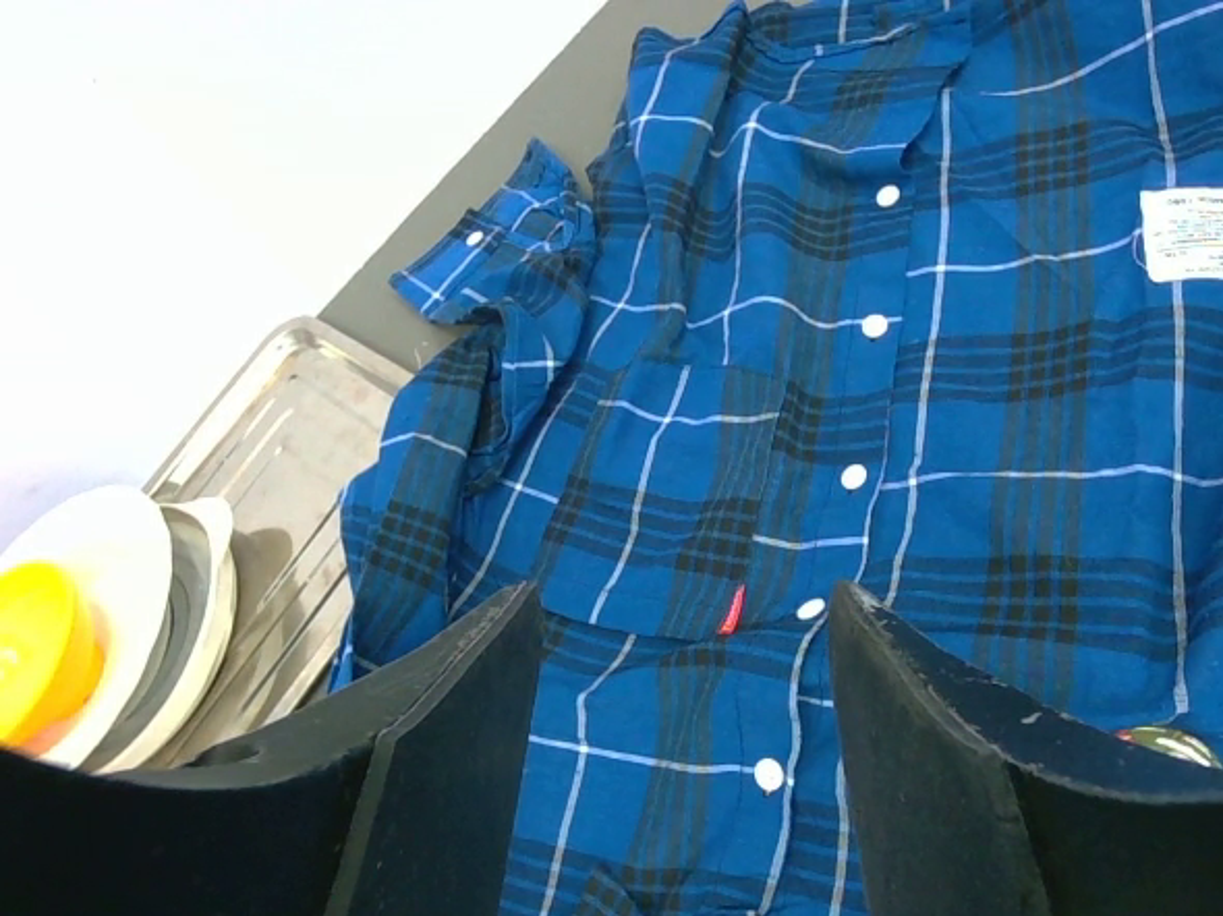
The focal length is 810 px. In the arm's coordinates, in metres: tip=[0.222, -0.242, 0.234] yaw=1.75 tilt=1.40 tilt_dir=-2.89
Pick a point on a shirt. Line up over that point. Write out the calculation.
Shirt: at (844, 330)
Where the gripper would land: (884, 791)
Offset right in the image ≈ 0.007 m, after correcting for the viewing angle (in raw pixels, the point is left of the landing spot)
Offset up in the image ≈ 0.226 m
Image right, in the arm's axes = (cos(yaw), sin(yaw)) = (cos(1.75), sin(1.75)) = (-0.178, 0.984)
Image up, in the arm's axes = (-sin(yaw), cos(yaw)) = (-0.984, -0.178)
Move = offset right × image right + offset up × image up = 0.007 × (-0.178, 0.984) + 0.226 × (-0.984, -0.178) = (-0.224, -0.033) m
New position = tip + move = (0.222, -0.242) + (-0.224, -0.033) = (-0.002, -0.275) m
Distance to move = √((-0.224)² + (-0.033)²) = 0.226 m
Lined up already (within 0.02 m)? 0.226 ≥ 0.02, so no
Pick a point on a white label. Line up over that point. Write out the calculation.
White label: at (1199, 229)
Where the gripper would land: (884, 791)
Offset right in the image ≈ 0.169 m
Offset up in the image ≈ 0.226 m
Image right, in the arm's axes = (cos(yaw), sin(yaw)) = (cos(1.75), sin(1.75)) = (-0.178, 0.984)
Image up, in the arm's axes = (-sin(yaw), cos(yaw)) = (-0.984, -0.178)
Move = offset right × image right + offset up × image up = 0.169 × (-0.178, 0.984) + 0.226 × (-0.984, -0.178) = (-0.252, 0.126) m
New position = tip + move = (0.222, -0.242) + (-0.252, 0.126) = (-0.030, -0.116) m
Distance to move = √((-0.252)² + 0.126²) = 0.282 m
Lined up already (within 0.02 m)? 0.282 ≥ 0.02, so no
